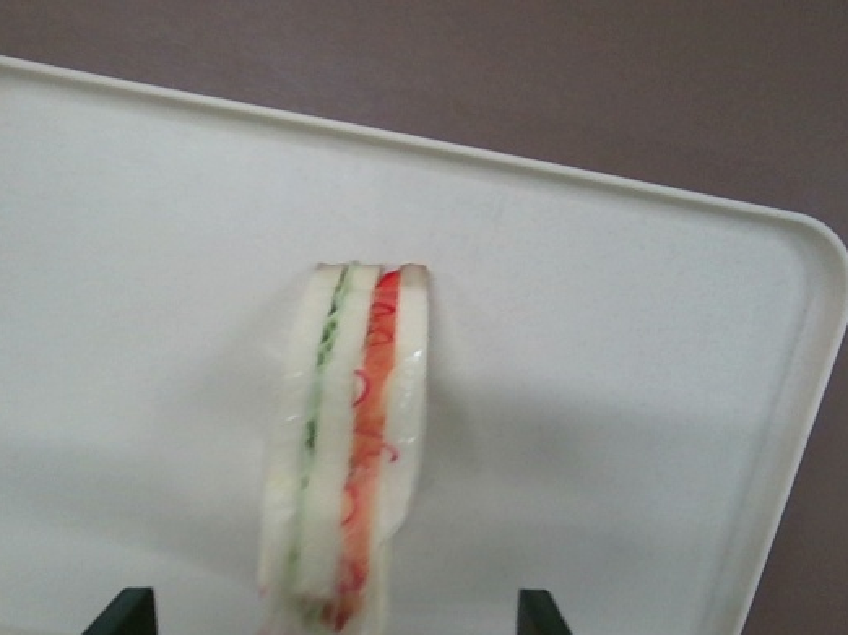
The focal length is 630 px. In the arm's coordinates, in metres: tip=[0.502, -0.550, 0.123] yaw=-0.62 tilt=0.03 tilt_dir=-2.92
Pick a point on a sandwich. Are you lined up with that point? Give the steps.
Sandwich: pixel (346, 453)
Spot straight below the gripper: (356, 521)
Offset right in the picture ≈ -0.002 m
Offset up in the picture ≈ 0.024 m
Picture right, in the arm's axes = (cos(yaw), sin(yaw)) = (cos(-0.62), sin(-0.62)) = (0.814, -0.581)
Picture up, in the arm's axes = (-sin(yaw), cos(yaw)) = (0.581, 0.814)
Move = offset right × picture right + offset up × picture up = -0.002 × (0.814, -0.581) + 0.024 × (0.581, 0.814) = (0.012, 0.021) m
Goal = tip + move = (0.502, -0.550) + (0.012, 0.021) = (0.514, -0.529) m
Distance to move = √(0.012² + 0.021²) = 0.024 m
Lined up (within 0.02 m)? 0.024 ≥ 0.02, so no
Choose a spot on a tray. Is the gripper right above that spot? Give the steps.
Tray: pixel (62, 325)
Spot straight below the gripper: (356, 521)
Offset right in the picture ≈ -0.128 m
Offset up in the picture ≈ 0.064 m
Picture right, in the arm's axes = (cos(yaw), sin(yaw)) = (cos(-0.62), sin(-0.62)) = (0.814, -0.581)
Picture up, in the arm's axes = (-sin(yaw), cos(yaw)) = (0.581, 0.814)
Move = offset right × picture right + offset up × picture up = -0.128 × (0.814, -0.581) + 0.064 × (0.581, 0.814) = (-0.067, 0.126) m
Goal = tip + move = (0.502, -0.550) + (-0.067, 0.126) = (0.435, -0.424) m
Distance to move = √((-0.067)² + 0.126²) = 0.143 m
Lined up (within 0.02 m)? 0.143 ≥ 0.02, so no
